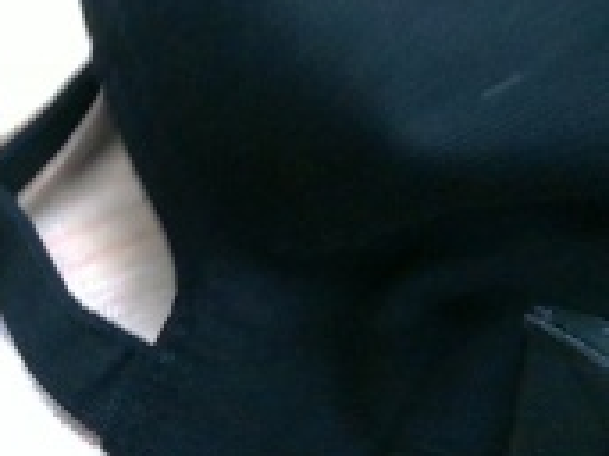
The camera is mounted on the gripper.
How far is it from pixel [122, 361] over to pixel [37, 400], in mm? Approx. 17 mm.
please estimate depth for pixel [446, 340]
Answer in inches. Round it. Approx. 6 in.
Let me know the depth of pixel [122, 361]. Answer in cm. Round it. Approx. 13 cm.
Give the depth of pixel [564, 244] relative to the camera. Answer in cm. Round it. Approx. 15 cm.
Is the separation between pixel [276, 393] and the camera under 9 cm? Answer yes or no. No.
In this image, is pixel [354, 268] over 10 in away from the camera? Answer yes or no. No.
